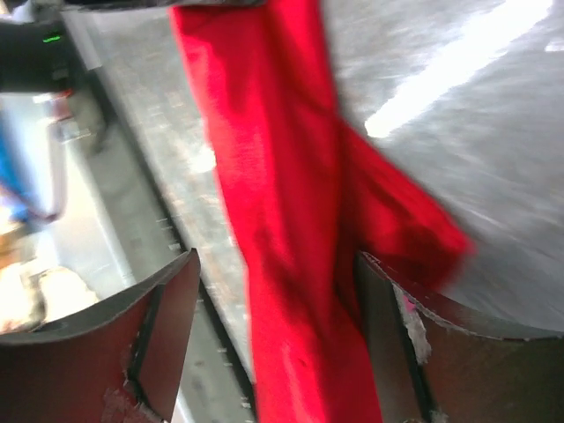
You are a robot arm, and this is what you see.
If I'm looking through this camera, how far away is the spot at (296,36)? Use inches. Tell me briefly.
It's roughly 5.7 in from the lens.
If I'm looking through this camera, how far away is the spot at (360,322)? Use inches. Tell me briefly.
It's roughly 6.0 in from the lens.
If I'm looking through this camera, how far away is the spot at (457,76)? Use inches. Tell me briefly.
It's roughly 4.4 in from the lens.
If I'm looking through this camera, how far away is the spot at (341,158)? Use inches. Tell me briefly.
It's roughly 5.8 in from the lens.
